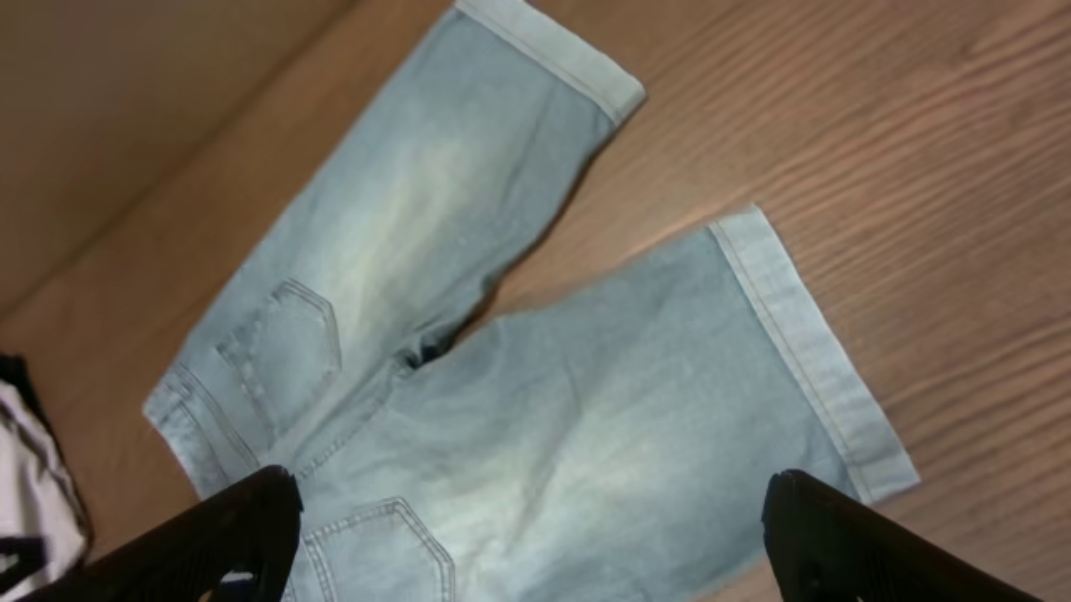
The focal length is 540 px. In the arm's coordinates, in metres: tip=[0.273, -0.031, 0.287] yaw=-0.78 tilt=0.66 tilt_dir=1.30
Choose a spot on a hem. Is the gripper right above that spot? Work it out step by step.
Hem: at (849, 412)
Spot straight below the gripper: (687, 407)
Error right in the image ≈ 0.098 m
Error up in the image ≈ -0.001 m
Image right, in the arm's axes = (cos(yaw), sin(yaw)) = (cos(-0.78), sin(-0.78)) = (0.711, -0.703)
Image up, in the arm's axes = (-sin(yaw), cos(yaw)) = (0.703, 0.711)
Move = error right · image right + error up · image up = 0.098 · (0.711, -0.703) + (-0.001) · (0.703, 0.711) = (0.069, -0.070) m
Goal = tip + move = (0.273, -0.031) + (0.069, -0.070) = (0.342, -0.101) m
Length of the move = √(0.069² + (-0.070)²) = 0.098 m
Lined up (within 0.02 m)? 0.098 ≥ 0.02, so no
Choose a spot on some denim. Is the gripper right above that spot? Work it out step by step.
Denim: at (532, 462)
Spot straight below the gripper: (687, 407)
Error right in the image ≈ -0.113 m
Error up in the image ≈ -0.045 m
Image right, in the arm's axes = (cos(yaw), sin(yaw)) = (cos(-0.78), sin(-0.78)) = (0.711, -0.703)
Image up, in the arm's axes = (-sin(yaw), cos(yaw)) = (0.703, 0.711)
Move = error right · image right + error up · image up = -0.113 · (0.711, -0.703) + (-0.045) · (0.703, 0.711) = (-0.112, 0.047) m
Goal = tip + move = (0.273, -0.031) + (-0.112, 0.047) = (0.161, 0.016) m
Length of the move = √((-0.112)² + 0.047²) = 0.121 m
Lined up (within 0.02 m)? 0.121 ≥ 0.02, so no
